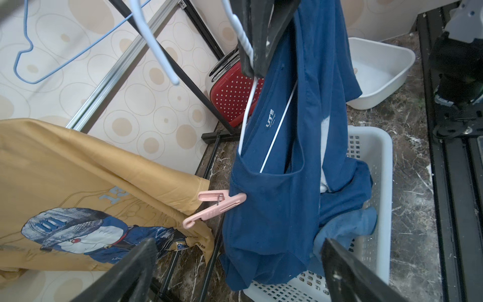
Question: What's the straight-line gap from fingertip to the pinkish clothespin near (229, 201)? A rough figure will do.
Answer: Something like 11 centimeters.

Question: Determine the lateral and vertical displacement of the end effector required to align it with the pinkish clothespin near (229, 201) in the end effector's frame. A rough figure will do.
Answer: The gripper should go 1 centimeter to the left and 5 centimeters down.

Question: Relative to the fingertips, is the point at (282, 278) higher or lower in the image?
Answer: In the image, the point at (282, 278) appears lower than the fingertips.

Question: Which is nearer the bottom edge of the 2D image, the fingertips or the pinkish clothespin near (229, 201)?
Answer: The fingertips are closer to the bottom edge than the pinkish clothespin near (229, 201).

